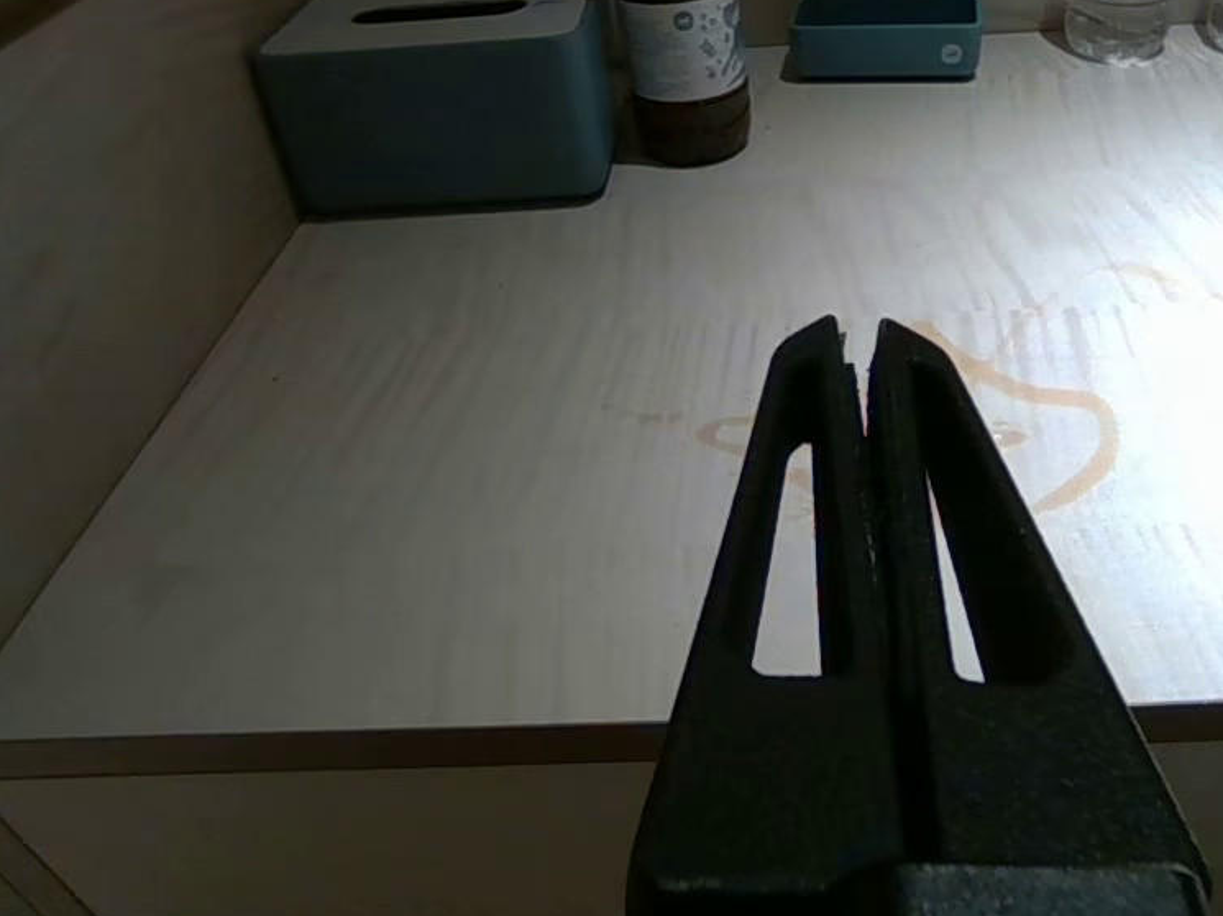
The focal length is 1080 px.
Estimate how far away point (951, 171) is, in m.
0.57
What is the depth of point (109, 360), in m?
0.41
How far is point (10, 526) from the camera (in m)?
0.36
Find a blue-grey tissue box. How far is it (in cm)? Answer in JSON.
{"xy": [434, 86], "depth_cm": 51.6}
